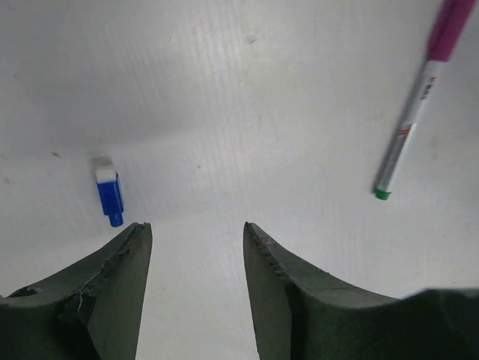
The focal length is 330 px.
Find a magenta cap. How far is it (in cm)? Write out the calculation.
Pixel: (452, 18)
Edge pixels: (437, 22), (460, 33)
Span in the image = sqrt((460 - 437)^2 + (33 - 22)^2) = 25 px
Actual span: about 1.5 cm
Depth = focal length * actual span / span in the image = 330 * 1.5 / 25 = 19.8 cm
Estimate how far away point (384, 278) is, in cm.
29.7
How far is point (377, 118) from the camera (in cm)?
22.3
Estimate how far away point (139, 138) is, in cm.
20.2
